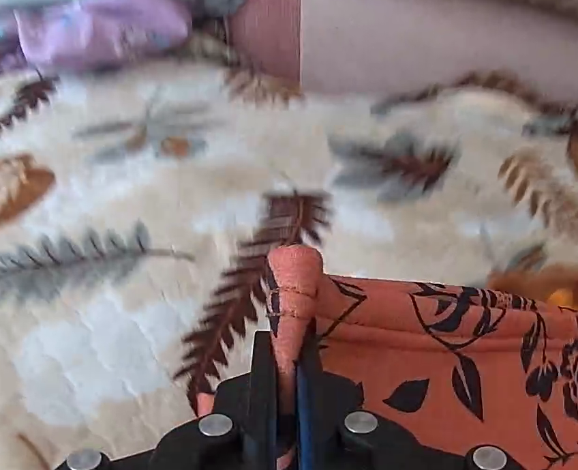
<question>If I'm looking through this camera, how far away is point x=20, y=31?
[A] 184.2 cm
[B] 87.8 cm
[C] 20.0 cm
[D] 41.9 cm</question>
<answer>D</answer>
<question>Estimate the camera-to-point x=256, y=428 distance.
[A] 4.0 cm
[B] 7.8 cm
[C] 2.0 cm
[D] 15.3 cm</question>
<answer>B</answer>
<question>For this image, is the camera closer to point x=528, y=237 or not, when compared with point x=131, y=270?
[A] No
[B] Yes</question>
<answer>A</answer>
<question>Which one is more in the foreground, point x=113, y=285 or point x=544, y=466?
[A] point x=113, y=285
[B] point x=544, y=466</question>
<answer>B</answer>
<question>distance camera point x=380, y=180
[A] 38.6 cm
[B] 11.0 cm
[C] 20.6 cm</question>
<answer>A</answer>
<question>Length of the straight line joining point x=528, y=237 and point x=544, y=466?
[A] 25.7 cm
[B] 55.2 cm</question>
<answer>A</answer>
